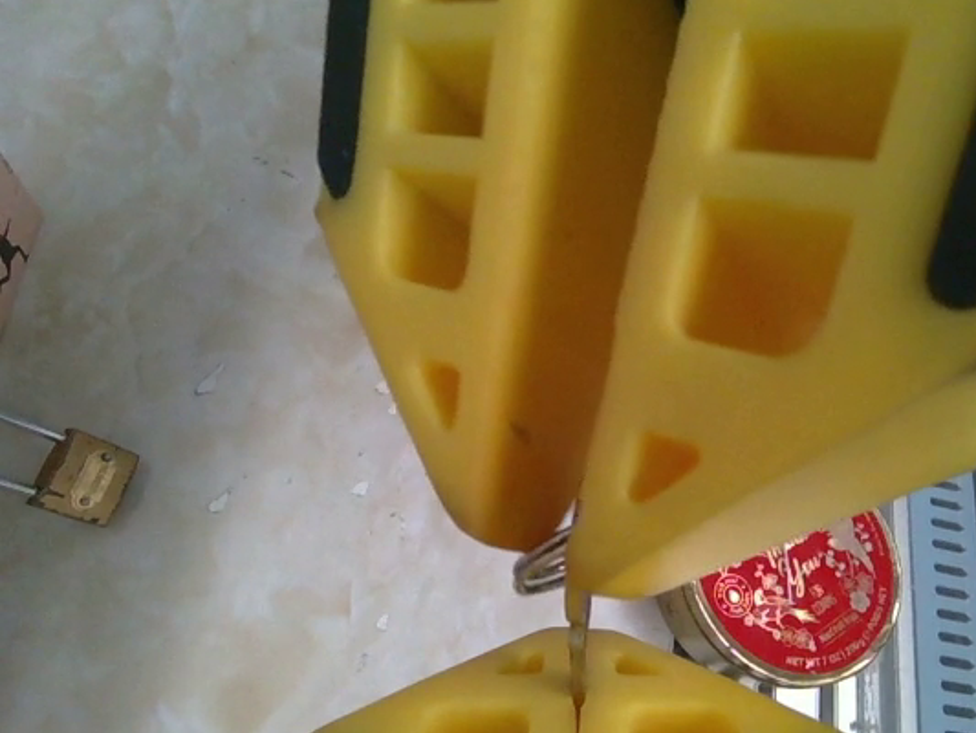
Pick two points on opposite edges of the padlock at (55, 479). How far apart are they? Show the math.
True span ≈ 2.9 cm
Opposite edges: (47, 508), (71, 430)
Apparent span = √((71 - 47)² + (508 - 430)²) = 82 px
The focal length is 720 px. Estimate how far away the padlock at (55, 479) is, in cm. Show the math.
Distance = focal length × true span / apparent span = 720 × 2.9 / 82 = 25.5 cm
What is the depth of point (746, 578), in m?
0.284
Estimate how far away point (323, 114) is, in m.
0.070
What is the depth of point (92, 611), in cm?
26.2
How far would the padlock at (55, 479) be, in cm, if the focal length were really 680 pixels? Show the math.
Distance = focal length × true span / apparent span = 680 × 2.9 / 82 = 24.0 cm
